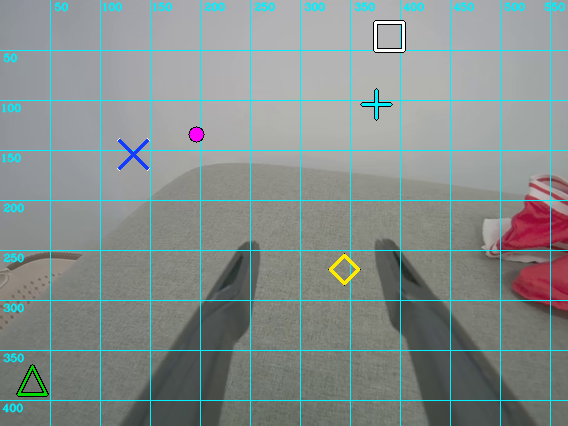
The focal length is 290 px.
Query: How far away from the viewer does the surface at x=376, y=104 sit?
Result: roughly 50.5 centimeters
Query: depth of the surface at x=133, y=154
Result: roughly 72.5 centimeters
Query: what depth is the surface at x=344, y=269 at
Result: roughly 26.8 centimeters
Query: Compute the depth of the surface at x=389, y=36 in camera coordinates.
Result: roughly 44.1 centimeters
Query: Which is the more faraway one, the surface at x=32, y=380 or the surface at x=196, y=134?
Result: the surface at x=196, y=134
